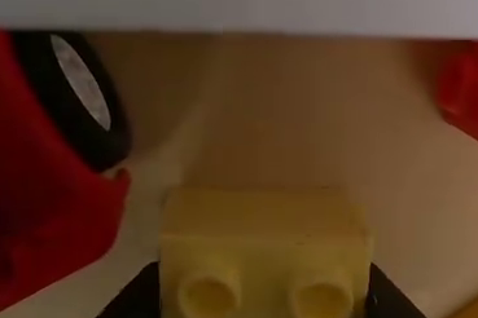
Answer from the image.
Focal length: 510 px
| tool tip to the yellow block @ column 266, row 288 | 1.7 cm |
